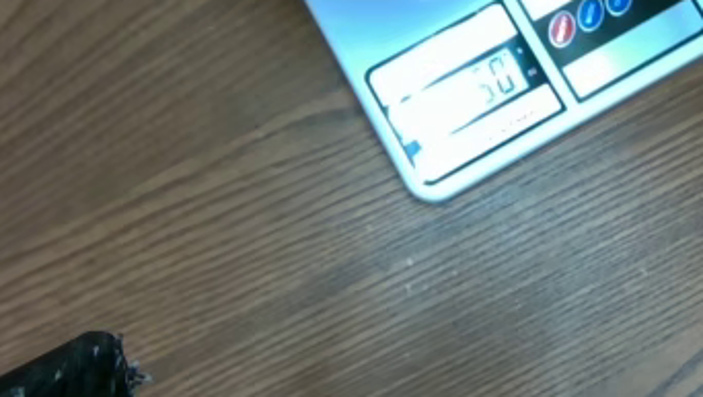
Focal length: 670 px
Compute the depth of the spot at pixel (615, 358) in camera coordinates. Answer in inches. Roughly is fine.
10 inches

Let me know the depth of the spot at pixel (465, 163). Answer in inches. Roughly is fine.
11 inches

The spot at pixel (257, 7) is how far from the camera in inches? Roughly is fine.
12 inches

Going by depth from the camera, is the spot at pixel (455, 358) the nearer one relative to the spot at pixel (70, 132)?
yep

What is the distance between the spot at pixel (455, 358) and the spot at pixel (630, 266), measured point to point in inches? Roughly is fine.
3 inches

